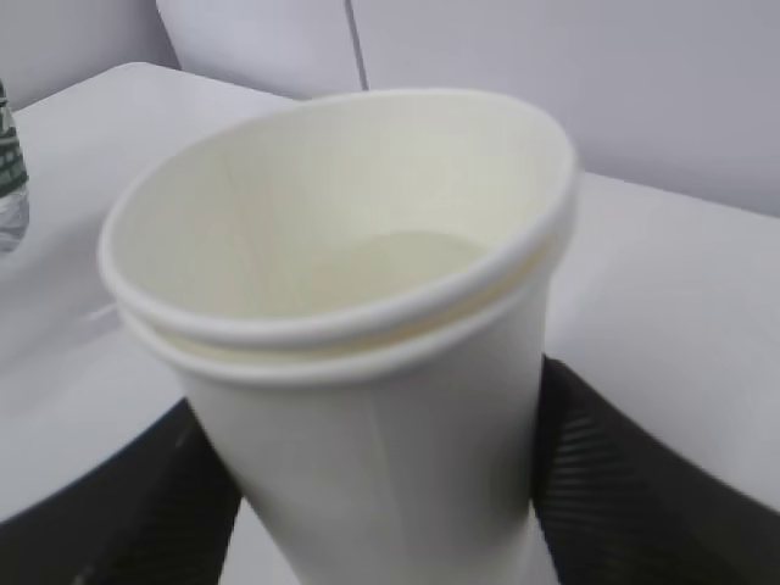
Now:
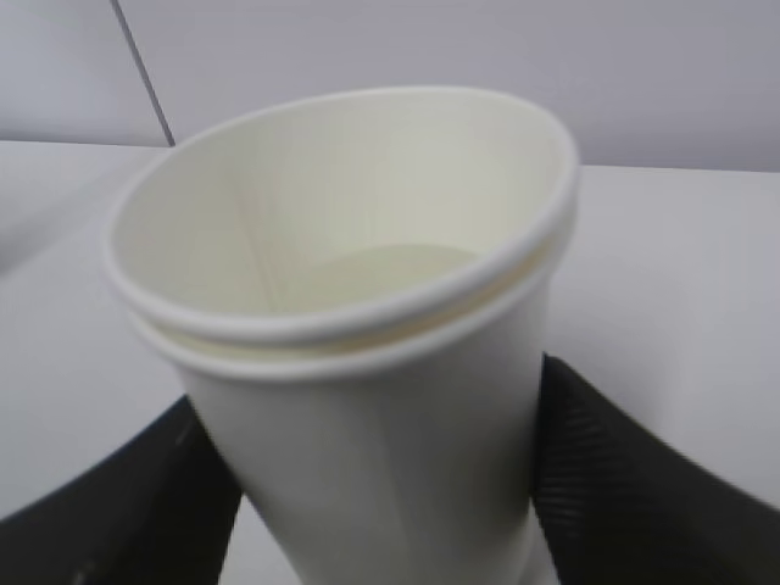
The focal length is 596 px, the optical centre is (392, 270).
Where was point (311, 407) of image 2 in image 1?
moved
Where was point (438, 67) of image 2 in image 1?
[674, 90]
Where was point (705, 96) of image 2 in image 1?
out of view
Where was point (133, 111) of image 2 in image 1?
[338, 76]
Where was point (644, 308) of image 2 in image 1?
out of view
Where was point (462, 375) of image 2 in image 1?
moved
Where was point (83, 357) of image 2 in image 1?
hidden
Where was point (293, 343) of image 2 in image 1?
moved
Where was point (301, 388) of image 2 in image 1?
moved
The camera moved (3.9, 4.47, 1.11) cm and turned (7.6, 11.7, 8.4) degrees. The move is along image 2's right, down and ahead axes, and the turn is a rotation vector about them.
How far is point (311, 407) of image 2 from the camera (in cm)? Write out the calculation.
Same point in image 1: it moved, so can't triangulate
Depth by eye ≈ 7.1 cm
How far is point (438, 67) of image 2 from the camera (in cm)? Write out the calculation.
Same point in image 1: (674, 90)
Lens distortion: small
With the camera's turn undone = (674, 90) rotated by (-7.6, -11.7, -8.4) degrees = (510, 155)
Shift in y = 155 − 67 = 88 px
Pixels from centre = 155 − 270 = -115 px
Depth = (focal length × move down − pixels from centre × move ahead) / shift = (596 × 4.47 − (-115) × 1.11) / 88 = (2664.12 − (-127.65)) / 88 = 2791.77 / 88 = 31.7 cm
